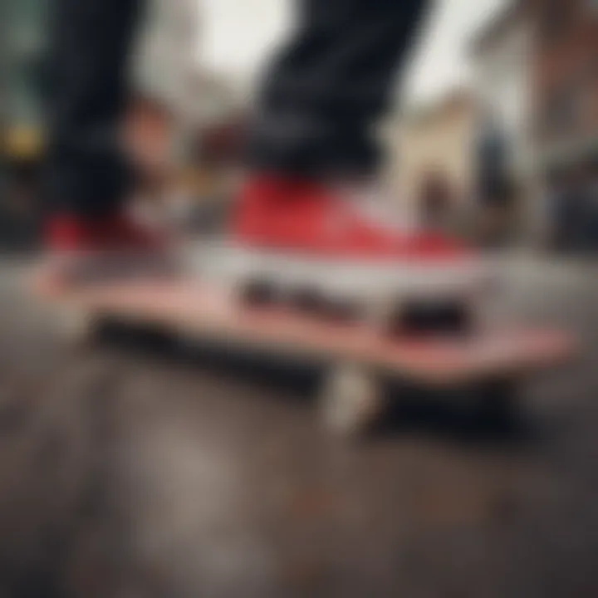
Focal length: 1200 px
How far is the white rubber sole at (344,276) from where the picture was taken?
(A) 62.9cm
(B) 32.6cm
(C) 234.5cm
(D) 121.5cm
D
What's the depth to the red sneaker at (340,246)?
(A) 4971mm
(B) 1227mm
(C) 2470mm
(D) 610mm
B
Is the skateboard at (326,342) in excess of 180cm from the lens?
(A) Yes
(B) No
B
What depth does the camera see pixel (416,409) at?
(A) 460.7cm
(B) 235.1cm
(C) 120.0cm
C
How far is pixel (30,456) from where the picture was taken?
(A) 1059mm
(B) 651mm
A
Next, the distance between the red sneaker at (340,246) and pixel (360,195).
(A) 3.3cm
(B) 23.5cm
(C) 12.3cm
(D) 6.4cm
D
